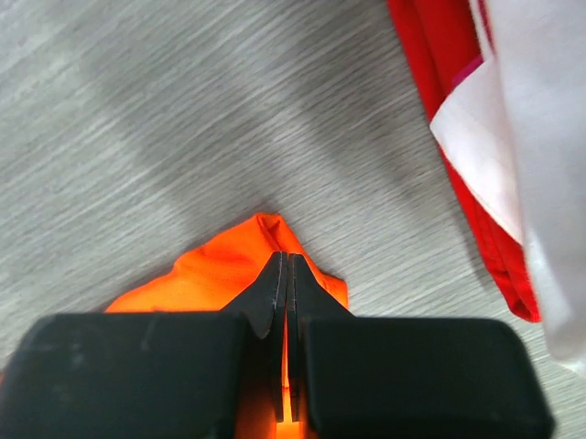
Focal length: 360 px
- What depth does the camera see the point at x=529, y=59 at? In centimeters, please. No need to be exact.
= 7
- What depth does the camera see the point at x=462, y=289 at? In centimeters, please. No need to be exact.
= 18
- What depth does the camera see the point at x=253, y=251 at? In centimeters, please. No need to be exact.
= 17
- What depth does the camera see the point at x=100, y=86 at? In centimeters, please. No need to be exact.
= 15
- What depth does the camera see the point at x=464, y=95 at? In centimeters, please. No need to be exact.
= 12
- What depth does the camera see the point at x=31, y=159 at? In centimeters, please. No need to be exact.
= 16
